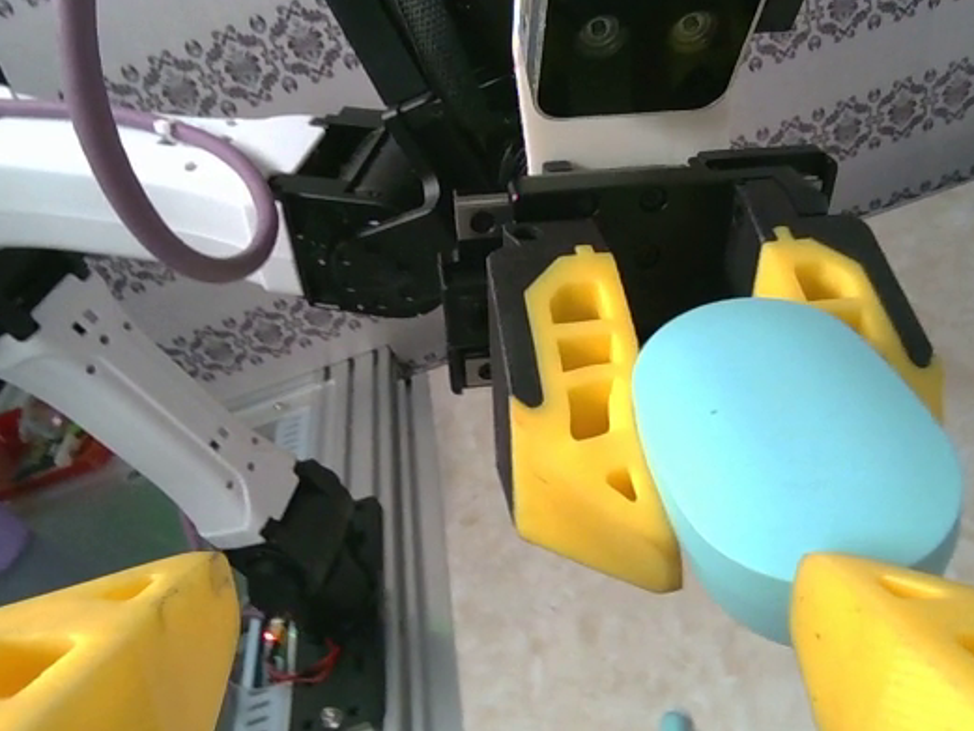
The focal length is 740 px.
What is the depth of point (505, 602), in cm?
55.1
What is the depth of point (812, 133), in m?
0.77
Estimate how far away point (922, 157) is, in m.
0.80
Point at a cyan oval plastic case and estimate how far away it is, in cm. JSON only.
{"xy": [787, 444], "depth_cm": 10.5}
